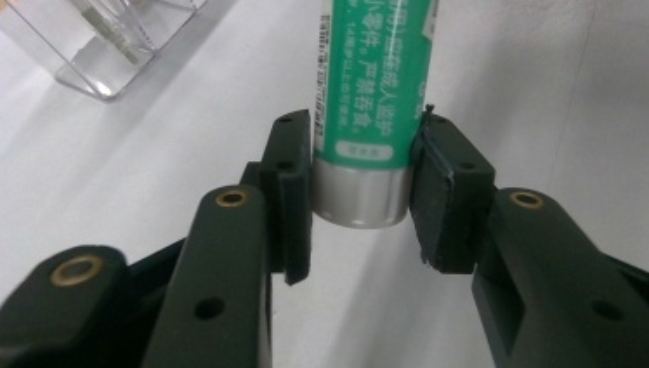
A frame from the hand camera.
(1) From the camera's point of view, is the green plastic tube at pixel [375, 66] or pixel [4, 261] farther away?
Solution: Pixel [4, 261]
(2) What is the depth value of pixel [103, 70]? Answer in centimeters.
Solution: Approx. 21.2 cm
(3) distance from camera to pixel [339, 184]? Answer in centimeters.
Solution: Approx. 9.8 cm
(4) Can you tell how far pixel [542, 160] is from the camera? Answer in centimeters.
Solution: Approx. 16.6 cm
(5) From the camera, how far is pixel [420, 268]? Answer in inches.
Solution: Approx. 6.0 in
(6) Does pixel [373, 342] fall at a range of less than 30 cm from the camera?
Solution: Yep
